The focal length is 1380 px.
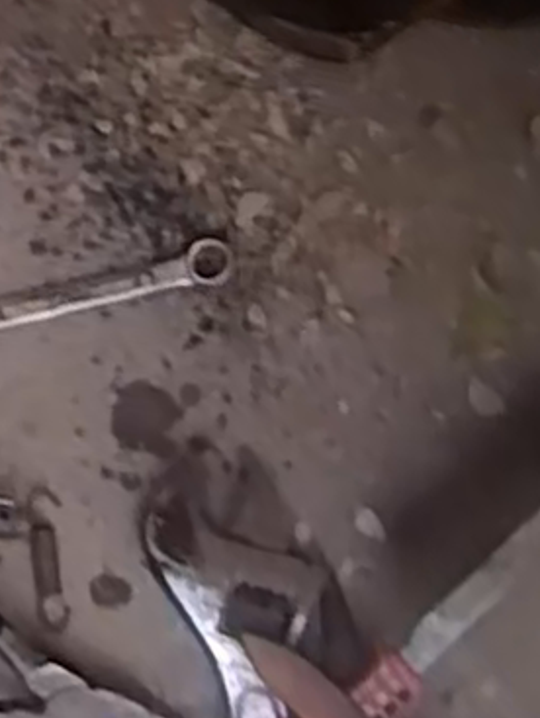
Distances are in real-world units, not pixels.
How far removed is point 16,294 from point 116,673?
160 millimetres

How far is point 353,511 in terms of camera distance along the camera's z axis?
57.4 cm

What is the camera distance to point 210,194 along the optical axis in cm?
58.7

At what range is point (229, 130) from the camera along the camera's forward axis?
0.592 meters

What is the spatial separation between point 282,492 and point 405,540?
5.3 cm

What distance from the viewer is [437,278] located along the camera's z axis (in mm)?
590

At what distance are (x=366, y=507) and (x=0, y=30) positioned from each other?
259 mm

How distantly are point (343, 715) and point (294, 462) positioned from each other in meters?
0.103

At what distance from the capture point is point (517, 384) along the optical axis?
0.583 m

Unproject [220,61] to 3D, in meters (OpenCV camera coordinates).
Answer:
(-0.022, -0.130, 0.597)

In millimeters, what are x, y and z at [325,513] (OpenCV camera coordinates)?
(22, 63, 572)

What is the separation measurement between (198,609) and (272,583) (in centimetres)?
3.1

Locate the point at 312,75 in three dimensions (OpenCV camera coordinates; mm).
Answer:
(18, -125, 600)

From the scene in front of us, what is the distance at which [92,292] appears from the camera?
0.575m

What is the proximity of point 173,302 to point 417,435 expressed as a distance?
4.56 inches

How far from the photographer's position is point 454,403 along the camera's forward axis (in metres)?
0.583

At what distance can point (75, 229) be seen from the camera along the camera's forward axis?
58.1 centimetres

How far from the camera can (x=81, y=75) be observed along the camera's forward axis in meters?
0.592
